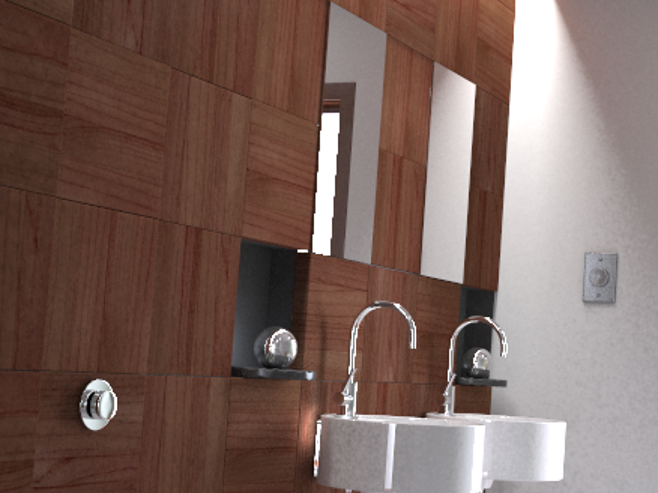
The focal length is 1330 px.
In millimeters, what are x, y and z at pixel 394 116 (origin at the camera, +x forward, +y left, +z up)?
(1869, -92, 181)

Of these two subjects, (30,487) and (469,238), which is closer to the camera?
(469,238)

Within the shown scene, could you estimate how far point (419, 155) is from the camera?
6.05 feet

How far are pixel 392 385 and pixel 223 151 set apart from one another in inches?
17.5

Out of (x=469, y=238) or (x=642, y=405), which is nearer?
(x=642, y=405)

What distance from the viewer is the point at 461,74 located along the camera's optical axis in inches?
71.9

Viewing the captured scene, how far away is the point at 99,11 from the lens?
2.14 metres

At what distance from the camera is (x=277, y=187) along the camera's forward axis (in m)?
1.95

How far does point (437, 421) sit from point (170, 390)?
0.43 m

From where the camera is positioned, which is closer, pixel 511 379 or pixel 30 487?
pixel 511 379

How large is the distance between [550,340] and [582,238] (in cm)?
14

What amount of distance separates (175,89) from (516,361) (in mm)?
687

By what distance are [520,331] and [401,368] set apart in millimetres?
180

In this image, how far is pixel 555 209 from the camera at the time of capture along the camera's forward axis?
5.70ft

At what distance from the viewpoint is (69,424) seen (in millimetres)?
2080

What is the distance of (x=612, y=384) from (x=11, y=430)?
97 centimetres

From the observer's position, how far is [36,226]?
7.06 feet

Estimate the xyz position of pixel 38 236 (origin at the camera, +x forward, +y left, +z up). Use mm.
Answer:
(2147, 447, 14)

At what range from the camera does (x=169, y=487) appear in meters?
1.98

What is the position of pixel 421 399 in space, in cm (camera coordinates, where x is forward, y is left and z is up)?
(180, -13, -21)

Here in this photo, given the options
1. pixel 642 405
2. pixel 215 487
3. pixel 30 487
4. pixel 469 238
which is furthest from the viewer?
pixel 30 487

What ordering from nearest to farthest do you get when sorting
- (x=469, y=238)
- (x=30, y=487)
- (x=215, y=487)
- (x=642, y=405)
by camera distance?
(x=642, y=405)
(x=469, y=238)
(x=215, y=487)
(x=30, y=487)

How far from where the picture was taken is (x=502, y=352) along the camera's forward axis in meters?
1.75
